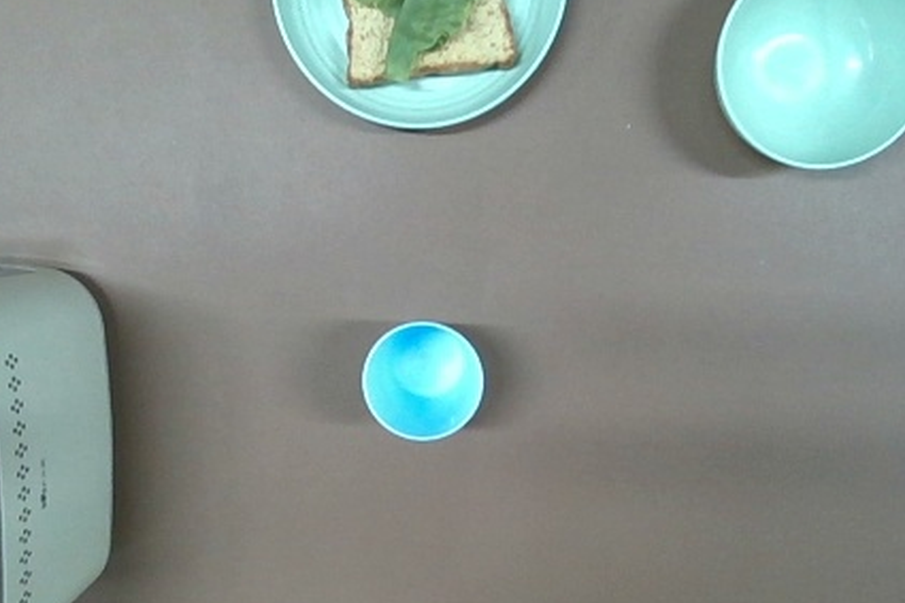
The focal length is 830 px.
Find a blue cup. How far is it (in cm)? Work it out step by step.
Position in the image: (422, 371)
Opposite edges: (363, 381), (482, 381)
Span in pixels = 482 − 363 = 119 px
Actual span ≈ 8.2 cm
Distance from the camera = focal length × actual span ÷ span in pixels = 830 × 8.2 ÷ 119 = 57.2 cm
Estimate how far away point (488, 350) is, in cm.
60.6
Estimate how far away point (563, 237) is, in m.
0.59
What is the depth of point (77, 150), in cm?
59.7
